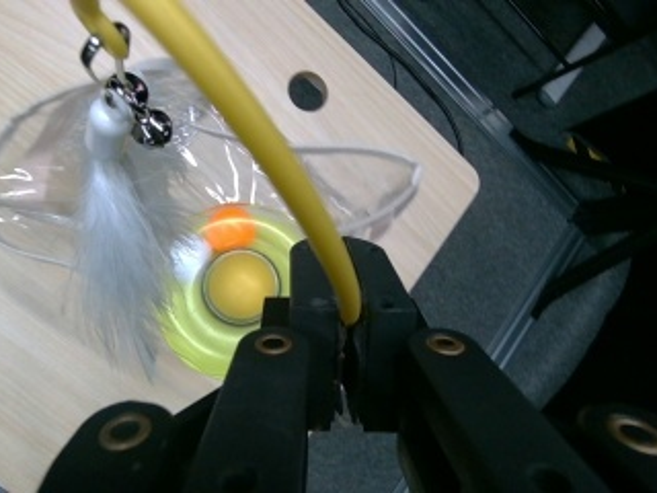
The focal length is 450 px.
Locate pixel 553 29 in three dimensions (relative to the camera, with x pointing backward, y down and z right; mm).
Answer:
(-1506, -708, 730)

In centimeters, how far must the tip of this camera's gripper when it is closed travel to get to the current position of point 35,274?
42.0

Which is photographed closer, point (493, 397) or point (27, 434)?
point (493, 397)

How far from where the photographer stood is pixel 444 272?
54.02 inches

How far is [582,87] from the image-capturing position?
155.6 centimetres

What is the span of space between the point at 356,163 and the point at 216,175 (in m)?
0.17

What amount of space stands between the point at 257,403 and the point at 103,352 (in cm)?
44.0

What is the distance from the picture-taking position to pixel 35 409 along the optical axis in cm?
41.0

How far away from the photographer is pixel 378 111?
0.56 meters

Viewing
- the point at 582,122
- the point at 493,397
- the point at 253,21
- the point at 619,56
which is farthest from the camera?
the point at 619,56

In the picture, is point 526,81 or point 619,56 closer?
point 526,81

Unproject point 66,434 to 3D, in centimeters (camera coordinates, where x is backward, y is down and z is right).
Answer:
(-41.7, 18.5, -25.7)

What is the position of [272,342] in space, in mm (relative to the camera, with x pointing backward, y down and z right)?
(-77, 17, -10)

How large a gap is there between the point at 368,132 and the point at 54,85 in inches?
13.78

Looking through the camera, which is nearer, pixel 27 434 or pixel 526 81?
pixel 27 434

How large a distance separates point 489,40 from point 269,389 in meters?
1.60

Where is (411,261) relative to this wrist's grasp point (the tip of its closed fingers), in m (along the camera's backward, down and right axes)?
(-0.454, 0.013, 0.102)

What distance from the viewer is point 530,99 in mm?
1476

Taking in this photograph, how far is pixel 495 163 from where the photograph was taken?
1.45 m

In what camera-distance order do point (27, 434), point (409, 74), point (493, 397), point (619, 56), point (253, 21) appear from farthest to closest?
point (619, 56) → point (409, 74) → point (253, 21) → point (27, 434) → point (493, 397)

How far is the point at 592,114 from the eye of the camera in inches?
61.61

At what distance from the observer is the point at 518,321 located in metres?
1.45

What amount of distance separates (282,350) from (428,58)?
1.43m

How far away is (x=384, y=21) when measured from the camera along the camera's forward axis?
51.30 inches

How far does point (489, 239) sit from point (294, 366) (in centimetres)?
145.3

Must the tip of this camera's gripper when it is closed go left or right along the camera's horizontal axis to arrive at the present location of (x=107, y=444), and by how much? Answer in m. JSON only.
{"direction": "left", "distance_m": 0.028}

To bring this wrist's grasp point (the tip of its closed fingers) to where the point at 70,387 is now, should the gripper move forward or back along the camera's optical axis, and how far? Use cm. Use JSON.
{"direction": "forward", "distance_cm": 30.8}
